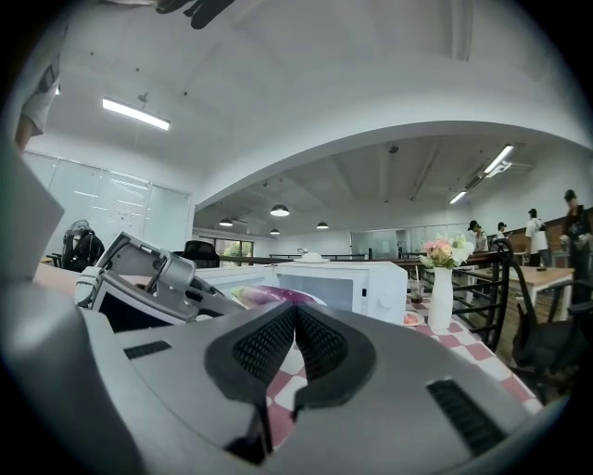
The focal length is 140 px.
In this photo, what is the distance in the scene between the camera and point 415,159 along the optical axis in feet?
8.52

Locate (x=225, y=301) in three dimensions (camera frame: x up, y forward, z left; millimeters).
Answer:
(-77, 144, 85)

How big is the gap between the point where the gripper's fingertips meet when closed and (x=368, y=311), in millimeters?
332

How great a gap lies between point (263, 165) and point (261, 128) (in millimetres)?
861

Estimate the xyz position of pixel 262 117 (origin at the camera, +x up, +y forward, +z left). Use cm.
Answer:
(206.8, 198.7, 62.4)

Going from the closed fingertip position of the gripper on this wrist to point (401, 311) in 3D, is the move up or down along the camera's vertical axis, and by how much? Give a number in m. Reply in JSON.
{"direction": "down", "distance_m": 0.133}

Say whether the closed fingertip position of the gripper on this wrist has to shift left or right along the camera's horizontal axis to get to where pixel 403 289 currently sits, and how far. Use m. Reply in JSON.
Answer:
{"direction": "right", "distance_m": 0.262}

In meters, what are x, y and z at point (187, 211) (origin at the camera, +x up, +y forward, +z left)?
(0.528, 2.663, 2.502)

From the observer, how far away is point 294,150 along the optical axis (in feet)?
4.85

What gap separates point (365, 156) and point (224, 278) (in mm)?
3765

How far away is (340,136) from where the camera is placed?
3.901ft

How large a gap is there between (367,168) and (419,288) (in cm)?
363.9

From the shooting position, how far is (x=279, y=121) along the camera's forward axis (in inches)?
68.57

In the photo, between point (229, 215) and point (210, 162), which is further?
point (229, 215)

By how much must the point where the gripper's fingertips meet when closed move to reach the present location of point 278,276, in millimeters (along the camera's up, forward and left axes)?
(-108, 419, 70)

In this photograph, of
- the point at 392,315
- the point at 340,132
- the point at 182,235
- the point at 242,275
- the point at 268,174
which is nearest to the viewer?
the point at 392,315

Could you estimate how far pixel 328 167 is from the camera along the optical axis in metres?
3.48

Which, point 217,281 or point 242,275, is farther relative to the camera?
point 242,275

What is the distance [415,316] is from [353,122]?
5.391ft

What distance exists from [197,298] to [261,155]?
210.0 centimetres

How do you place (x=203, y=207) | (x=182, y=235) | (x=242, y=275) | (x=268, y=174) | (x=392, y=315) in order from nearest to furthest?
(x=392, y=315) < (x=242, y=275) < (x=268, y=174) < (x=182, y=235) < (x=203, y=207)

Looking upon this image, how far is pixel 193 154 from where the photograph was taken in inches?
105.15

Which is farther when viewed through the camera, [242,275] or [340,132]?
[340,132]

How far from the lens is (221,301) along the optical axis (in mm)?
140

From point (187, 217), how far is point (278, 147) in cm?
257.2

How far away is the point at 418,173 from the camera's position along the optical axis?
3.04m

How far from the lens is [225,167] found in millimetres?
2378
